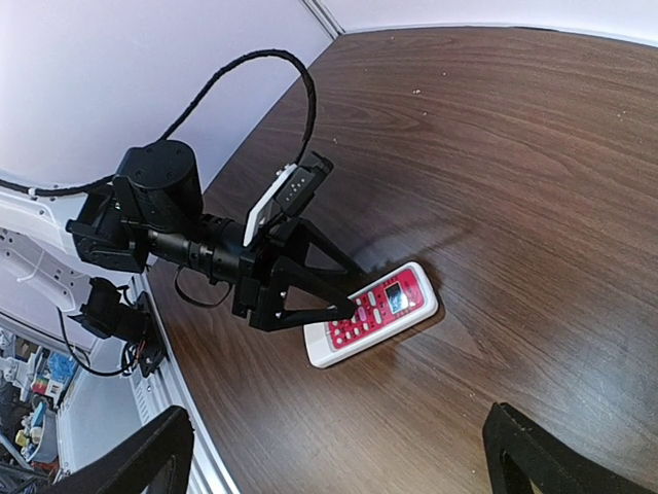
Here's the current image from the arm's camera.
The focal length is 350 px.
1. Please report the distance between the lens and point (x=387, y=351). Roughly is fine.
From the viewpoint of this photo, point (x=387, y=351) is 300 millimeters away.
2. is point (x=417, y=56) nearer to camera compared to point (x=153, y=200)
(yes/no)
No
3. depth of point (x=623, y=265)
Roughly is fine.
The camera is separated from point (x=623, y=265) by 209 millimeters.
